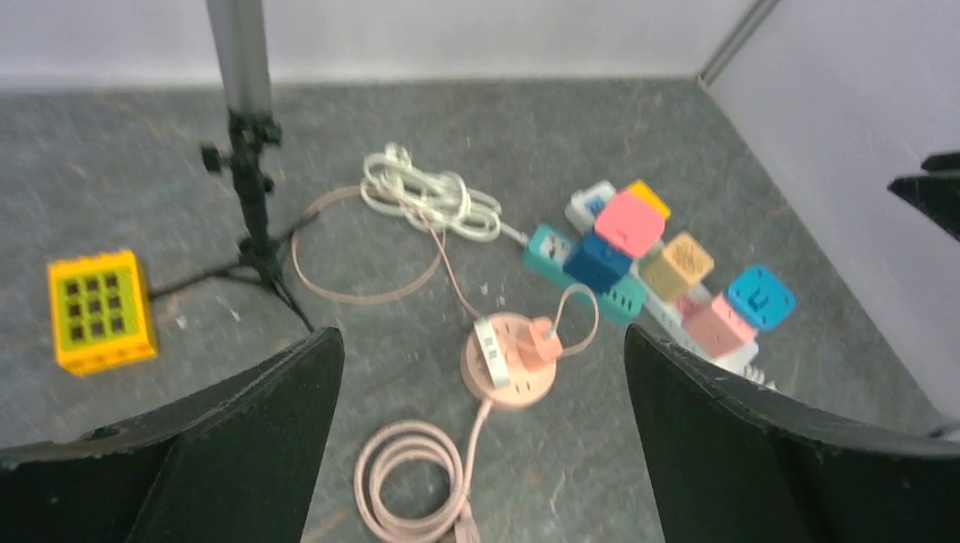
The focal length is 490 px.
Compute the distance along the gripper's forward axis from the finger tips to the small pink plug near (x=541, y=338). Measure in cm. 18.0cm
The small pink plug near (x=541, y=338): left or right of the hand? right
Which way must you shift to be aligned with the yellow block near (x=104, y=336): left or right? left
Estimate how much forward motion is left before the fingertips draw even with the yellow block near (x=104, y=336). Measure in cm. 14.5cm
